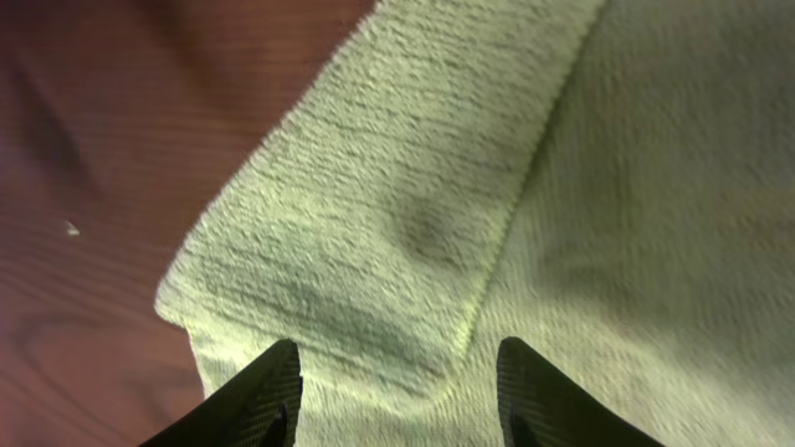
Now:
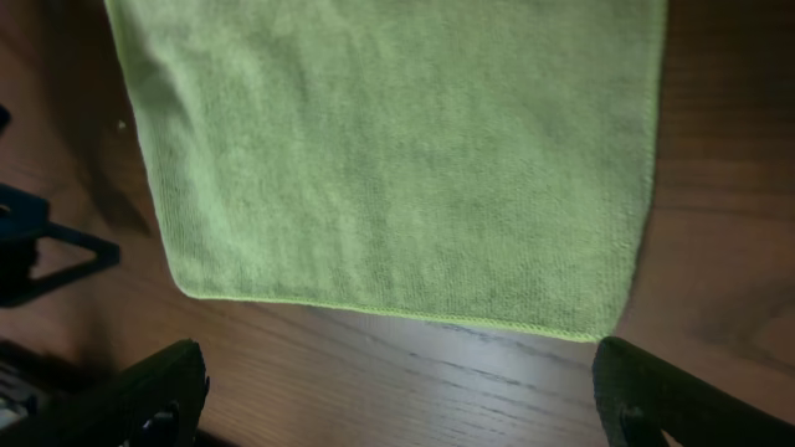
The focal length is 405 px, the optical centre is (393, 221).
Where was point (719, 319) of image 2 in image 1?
out of view
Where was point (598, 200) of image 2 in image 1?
out of view
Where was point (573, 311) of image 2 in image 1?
out of view
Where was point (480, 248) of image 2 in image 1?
out of view
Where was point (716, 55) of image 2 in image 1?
out of view
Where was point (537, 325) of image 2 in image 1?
out of view
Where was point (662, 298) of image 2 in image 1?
out of view
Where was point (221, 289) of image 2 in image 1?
out of view
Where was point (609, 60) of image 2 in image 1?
out of view
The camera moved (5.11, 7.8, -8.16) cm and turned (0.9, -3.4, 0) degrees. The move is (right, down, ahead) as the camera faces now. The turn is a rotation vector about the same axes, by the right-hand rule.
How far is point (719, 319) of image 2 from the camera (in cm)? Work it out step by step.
In image 1: out of view, so can't triangulate
Depth ≈ 15.5 cm
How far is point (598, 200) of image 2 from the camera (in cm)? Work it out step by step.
In image 1: out of view, so can't triangulate
Depth ≈ 16.4 cm
